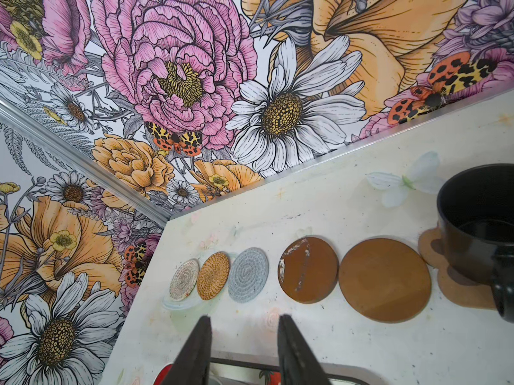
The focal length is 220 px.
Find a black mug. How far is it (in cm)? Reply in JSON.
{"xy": [497, 203], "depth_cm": 23.6}
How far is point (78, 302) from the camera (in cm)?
64.4
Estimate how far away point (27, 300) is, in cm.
56.2
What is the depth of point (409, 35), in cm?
34.1
